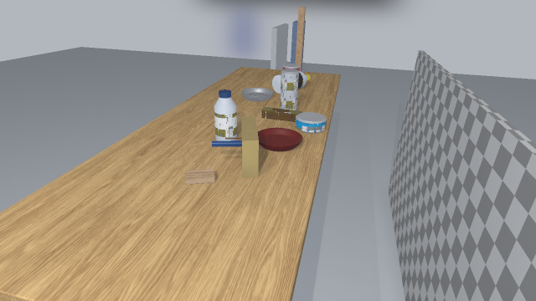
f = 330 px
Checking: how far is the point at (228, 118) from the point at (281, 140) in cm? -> 14.7
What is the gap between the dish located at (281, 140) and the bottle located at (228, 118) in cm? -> 4.9
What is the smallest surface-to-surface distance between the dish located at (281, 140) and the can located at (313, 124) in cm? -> 4.3
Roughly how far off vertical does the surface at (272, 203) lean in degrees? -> 90
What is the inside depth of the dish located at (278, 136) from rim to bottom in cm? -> 1.5
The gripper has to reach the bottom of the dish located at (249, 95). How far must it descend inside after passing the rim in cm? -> 1.6
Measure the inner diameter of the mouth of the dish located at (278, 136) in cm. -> 11.1
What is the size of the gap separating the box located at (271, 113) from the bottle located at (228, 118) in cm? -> 15.5
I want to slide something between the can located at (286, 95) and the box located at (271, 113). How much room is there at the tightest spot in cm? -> 1.8
